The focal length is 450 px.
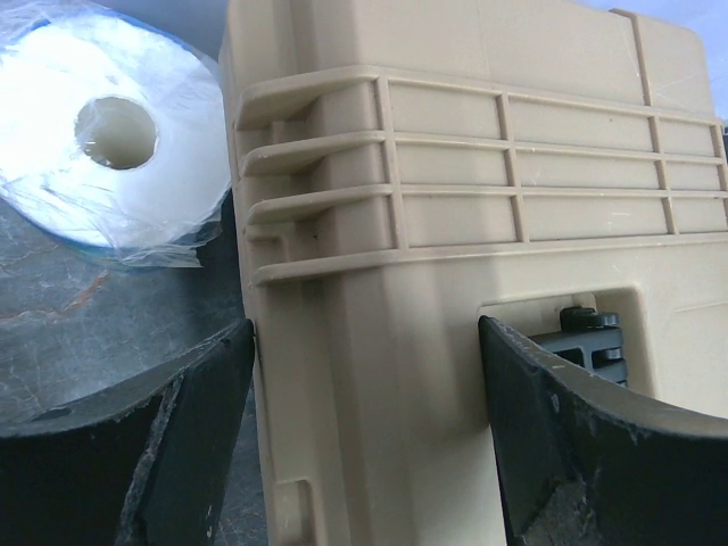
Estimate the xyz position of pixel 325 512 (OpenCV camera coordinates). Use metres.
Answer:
(-0.014, 0.073, 0.136)

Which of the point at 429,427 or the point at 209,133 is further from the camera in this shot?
the point at 209,133

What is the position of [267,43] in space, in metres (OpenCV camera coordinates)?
(-0.033, -0.074, 0.141)

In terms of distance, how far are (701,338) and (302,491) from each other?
6.70 inches

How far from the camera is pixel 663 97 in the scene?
0.629 ft

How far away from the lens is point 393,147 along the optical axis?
0.420 ft

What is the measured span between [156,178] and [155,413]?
6.29 inches

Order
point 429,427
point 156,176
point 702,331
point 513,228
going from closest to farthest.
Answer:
point 429,427 → point 513,228 → point 702,331 → point 156,176

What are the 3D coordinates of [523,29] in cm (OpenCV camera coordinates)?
(5.6, -8.9, 16.1)

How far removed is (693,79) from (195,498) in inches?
10.15

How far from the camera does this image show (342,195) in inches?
4.99

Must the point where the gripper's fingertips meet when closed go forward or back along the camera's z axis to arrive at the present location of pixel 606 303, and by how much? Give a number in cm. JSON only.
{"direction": "forward", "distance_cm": 2.3}

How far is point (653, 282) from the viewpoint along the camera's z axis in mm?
174

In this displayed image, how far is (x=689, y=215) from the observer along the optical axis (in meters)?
0.190

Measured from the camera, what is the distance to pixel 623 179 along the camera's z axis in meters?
0.175

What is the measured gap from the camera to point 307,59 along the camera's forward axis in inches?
5.48

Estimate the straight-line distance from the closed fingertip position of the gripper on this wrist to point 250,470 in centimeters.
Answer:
21.5

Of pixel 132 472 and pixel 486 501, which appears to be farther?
pixel 486 501

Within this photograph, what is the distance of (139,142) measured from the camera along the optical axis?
21.5 cm

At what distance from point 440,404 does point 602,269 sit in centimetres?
8.3

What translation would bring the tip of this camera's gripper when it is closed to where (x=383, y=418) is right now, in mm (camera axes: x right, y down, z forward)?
(6, 21, -24)

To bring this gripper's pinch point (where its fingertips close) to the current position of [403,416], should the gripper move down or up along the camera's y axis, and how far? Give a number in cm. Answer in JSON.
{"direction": "down", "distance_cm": 2.0}

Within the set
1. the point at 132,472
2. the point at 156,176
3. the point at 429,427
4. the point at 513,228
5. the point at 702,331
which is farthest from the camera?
the point at 156,176

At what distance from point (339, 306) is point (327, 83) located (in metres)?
0.064

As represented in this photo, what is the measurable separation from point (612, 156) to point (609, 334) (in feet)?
0.230

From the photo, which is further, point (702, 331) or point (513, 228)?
point (702, 331)

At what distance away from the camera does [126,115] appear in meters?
0.210
